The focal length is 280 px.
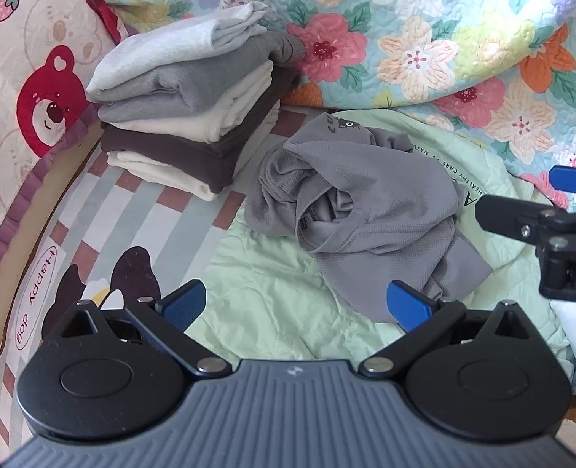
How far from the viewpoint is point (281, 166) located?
39.9 centimetres

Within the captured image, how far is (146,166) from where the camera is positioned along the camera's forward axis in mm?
450

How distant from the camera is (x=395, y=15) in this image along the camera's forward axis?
0.338 m

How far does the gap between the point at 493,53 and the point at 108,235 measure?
719 millimetres

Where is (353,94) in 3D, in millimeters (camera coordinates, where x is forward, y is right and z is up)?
(461, 117, 251)

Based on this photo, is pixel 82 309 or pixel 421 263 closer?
pixel 82 309

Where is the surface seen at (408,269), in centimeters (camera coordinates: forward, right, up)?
(34.9, 15.8, -4.8)

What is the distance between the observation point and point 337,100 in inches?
18.85

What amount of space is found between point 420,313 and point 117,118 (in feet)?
1.426

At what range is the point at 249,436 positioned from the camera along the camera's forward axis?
43 millimetres

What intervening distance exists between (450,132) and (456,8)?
231 millimetres

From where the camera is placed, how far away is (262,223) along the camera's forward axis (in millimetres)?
404

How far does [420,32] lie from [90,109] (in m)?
0.708

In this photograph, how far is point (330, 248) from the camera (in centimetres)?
36.6

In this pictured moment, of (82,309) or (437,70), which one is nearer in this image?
(82,309)

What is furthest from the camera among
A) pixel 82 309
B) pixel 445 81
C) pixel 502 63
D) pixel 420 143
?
pixel 420 143

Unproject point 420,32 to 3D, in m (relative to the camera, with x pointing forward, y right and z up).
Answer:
(0.341, 0.218, 0.327)

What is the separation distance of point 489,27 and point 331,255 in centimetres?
43.0

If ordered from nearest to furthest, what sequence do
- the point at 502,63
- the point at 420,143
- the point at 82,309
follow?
the point at 82,309, the point at 502,63, the point at 420,143

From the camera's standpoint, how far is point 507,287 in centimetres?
35.6

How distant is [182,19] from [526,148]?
2.515ft

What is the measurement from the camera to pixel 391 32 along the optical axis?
0.363 m

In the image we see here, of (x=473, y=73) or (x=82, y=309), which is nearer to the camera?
(x=82, y=309)
